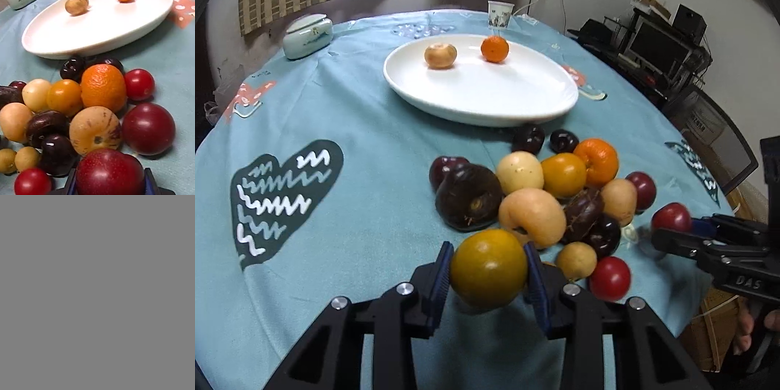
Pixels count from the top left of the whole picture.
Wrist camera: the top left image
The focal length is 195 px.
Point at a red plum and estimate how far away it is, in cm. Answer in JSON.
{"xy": [110, 182], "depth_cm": 9.4}
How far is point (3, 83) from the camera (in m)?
0.275
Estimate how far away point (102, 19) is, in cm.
29.1
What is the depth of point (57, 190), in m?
0.092
